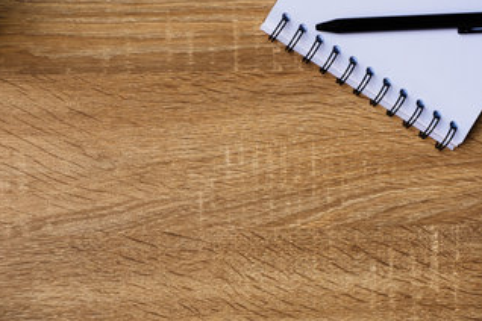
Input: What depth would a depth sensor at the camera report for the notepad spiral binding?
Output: Along the camera's viewing axis, the notepad spiral binding is 64.9 cm out.
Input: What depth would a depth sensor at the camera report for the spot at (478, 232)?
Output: Along the camera's viewing axis, the spot at (478, 232) is 64.8 cm out.
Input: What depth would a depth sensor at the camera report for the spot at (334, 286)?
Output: Along the camera's viewing axis, the spot at (334, 286) is 64.5 cm out.
